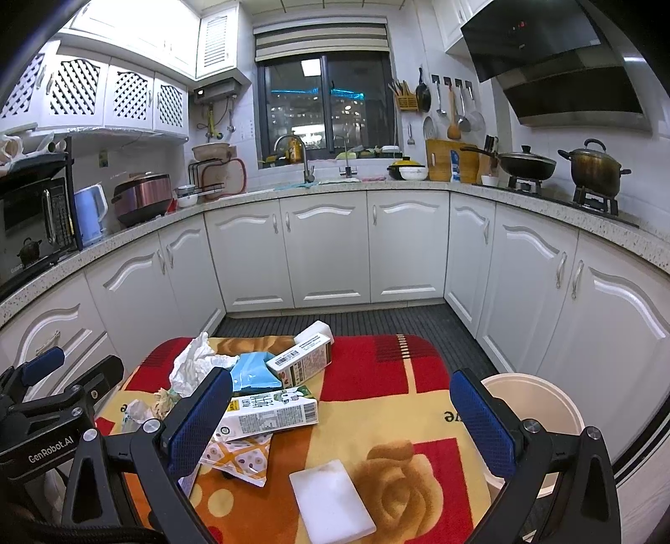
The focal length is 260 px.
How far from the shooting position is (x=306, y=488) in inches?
7.76

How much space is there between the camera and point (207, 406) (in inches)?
3.14

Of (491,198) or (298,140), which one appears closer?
(491,198)

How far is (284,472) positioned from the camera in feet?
0.785

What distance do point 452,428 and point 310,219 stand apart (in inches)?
48.31

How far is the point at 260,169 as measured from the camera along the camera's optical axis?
166.8 cm

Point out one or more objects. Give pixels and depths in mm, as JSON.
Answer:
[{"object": "cream bin", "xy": [532, 412], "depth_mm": 387}, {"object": "flat white block", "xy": [331, 500], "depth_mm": 183}, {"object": "milk carton", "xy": [268, 412], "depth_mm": 263}]

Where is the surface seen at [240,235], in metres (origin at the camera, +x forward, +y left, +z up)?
(1.345, 0.536, 0.343)

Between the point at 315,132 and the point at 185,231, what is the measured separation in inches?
49.39

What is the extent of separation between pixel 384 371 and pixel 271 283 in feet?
3.969

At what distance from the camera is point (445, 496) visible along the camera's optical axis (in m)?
0.191

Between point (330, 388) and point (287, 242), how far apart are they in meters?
1.130

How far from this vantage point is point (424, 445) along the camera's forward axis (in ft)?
0.839

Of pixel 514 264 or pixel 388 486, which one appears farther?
pixel 514 264

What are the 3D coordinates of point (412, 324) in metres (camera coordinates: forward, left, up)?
(1.395, -0.420, -0.150)

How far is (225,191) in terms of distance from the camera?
170.5 centimetres

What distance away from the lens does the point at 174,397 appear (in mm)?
289

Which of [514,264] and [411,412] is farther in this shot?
[514,264]
